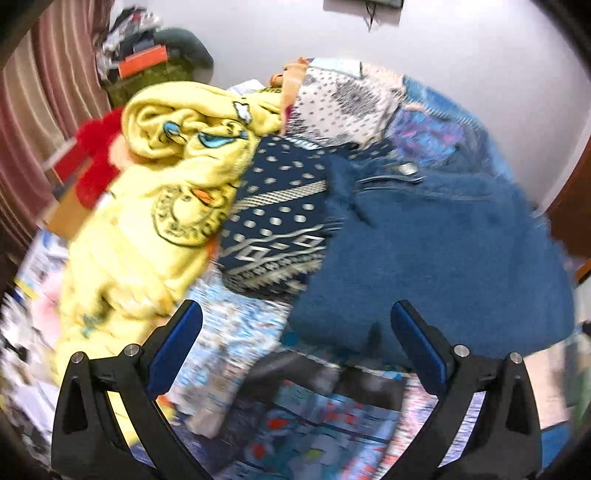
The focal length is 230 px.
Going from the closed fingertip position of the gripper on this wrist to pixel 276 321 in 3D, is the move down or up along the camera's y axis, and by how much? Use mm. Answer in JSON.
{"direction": "down", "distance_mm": 46}

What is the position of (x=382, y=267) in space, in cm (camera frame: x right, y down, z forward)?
(7.1, 2.4, 17.7)

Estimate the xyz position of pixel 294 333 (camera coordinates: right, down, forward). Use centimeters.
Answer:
(-0.2, 9.1, 20.5)

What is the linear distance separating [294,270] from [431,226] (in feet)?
0.45

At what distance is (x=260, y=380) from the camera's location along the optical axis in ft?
0.56

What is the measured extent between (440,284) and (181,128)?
14.22 inches

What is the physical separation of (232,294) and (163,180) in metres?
0.18

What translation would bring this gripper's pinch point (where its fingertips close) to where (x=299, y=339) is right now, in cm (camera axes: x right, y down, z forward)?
(0.3, 6.0, 7.0)

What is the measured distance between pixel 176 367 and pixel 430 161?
1.323ft

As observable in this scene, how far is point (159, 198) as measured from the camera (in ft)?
0.80

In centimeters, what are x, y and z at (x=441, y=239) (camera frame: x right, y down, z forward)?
(13.6, 0.1, 18.2)

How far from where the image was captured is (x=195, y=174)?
0.849ft

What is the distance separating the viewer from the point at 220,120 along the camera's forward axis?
28.6 centimetres

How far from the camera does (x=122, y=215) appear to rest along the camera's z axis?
239mm

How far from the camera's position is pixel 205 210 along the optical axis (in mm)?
247

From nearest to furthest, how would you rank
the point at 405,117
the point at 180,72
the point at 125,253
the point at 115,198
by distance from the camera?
the point at 125,253 → the point at 115,198 → the point at 405,117 → the point at 180,72

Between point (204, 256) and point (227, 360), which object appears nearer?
point (227, 360)

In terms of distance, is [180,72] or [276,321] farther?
[180,72]

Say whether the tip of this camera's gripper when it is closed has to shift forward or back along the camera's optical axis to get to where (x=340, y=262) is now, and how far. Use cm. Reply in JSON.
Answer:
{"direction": "forward", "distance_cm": 4.9}

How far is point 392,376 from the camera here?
0.16m

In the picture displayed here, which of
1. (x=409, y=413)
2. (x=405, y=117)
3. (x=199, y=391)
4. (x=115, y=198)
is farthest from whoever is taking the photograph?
(x=405, y=117)

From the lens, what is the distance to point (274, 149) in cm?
30.3

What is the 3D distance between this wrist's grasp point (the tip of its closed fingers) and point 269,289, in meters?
0.08

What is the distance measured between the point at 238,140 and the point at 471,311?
336 millimetres

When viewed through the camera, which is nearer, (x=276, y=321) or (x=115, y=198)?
(x=276, y=321)

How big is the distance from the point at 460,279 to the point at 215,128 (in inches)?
12.96

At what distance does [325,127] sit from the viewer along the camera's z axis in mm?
397
